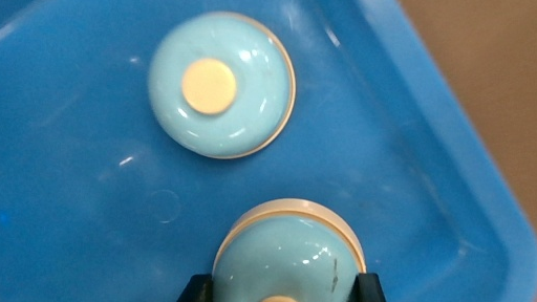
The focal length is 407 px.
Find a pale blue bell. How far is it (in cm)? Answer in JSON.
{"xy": [287, 301], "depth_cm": 13.6}
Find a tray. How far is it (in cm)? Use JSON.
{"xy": [436, 164], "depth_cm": 18.7}
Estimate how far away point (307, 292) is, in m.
0.140
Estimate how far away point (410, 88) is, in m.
0.168
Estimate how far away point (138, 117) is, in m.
0.192
